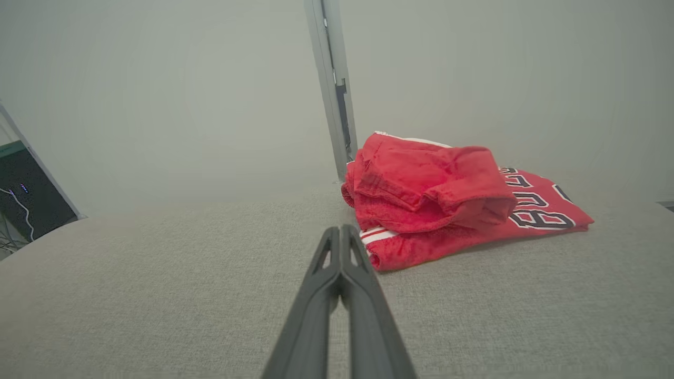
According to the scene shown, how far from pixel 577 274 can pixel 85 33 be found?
1.01 metres

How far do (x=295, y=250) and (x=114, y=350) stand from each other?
0.592ft

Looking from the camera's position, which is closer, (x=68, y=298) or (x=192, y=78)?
(x=68, y=298)

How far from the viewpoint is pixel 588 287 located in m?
0.19

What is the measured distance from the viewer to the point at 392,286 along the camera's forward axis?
225mm

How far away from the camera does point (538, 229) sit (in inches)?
9.66

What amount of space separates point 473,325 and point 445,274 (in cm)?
4.8

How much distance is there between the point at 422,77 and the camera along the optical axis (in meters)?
0.61

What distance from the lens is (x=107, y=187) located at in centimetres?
82.5

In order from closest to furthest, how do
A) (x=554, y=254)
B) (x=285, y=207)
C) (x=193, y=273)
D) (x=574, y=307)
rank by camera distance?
(x=574, y=307)
(x=554, y=254)
(x=193, y=273)
(x=285, y=207)

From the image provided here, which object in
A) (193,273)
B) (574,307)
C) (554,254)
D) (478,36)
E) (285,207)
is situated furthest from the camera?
(478,36)

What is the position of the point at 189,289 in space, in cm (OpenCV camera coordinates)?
(-15.1, 10.5, 26.6)

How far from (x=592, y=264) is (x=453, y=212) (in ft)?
0.40

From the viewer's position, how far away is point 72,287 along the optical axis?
1.010 feet

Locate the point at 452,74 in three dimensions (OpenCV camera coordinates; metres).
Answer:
(0.274, -0.267, 0.606)

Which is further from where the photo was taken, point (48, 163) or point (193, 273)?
point (48, 163)

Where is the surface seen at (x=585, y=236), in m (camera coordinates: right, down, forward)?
(0.237, 0.046, 0.239)

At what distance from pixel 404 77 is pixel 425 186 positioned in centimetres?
45.3

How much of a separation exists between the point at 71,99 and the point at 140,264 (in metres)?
0.69

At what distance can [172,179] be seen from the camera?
797 millimetres

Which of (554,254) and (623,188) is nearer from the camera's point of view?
(554,254)

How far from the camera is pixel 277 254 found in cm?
29.0

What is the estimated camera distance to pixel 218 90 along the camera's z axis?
2.161ft
